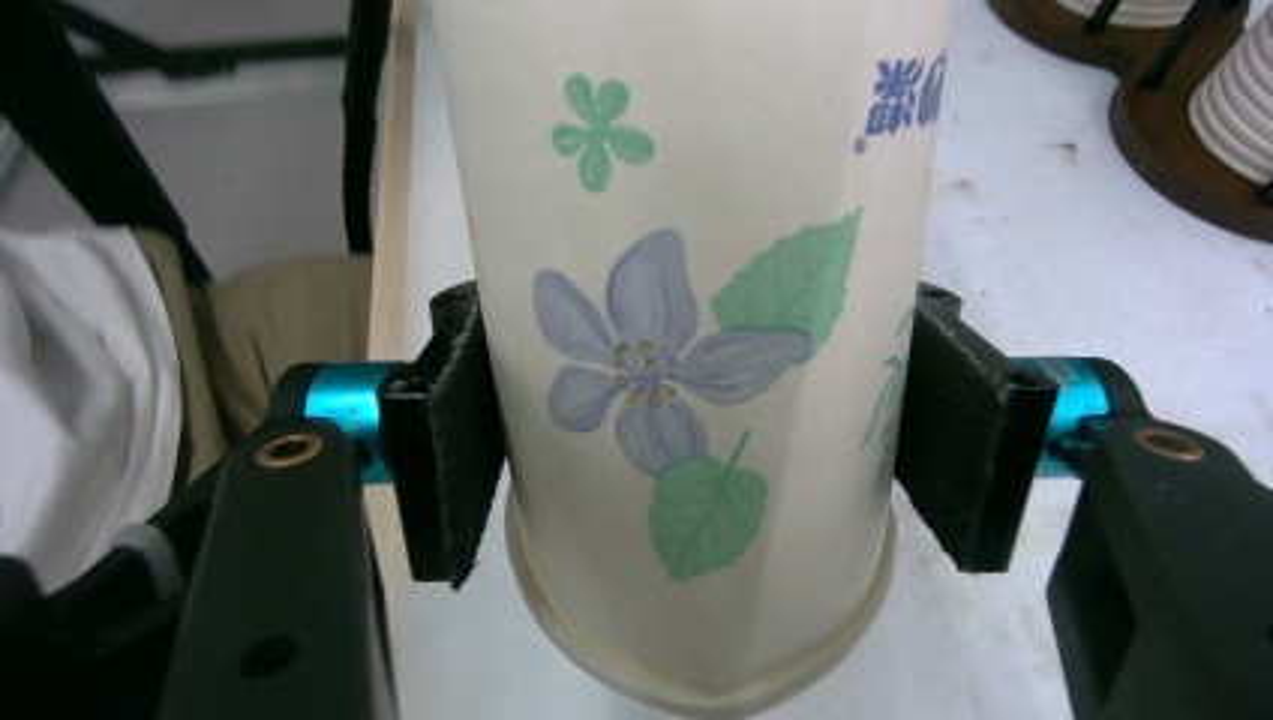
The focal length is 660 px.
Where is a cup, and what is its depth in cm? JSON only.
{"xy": [695, 136], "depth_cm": 6.1}
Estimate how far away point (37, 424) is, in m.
0.23
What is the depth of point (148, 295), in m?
0.30
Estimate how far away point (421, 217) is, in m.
0.25
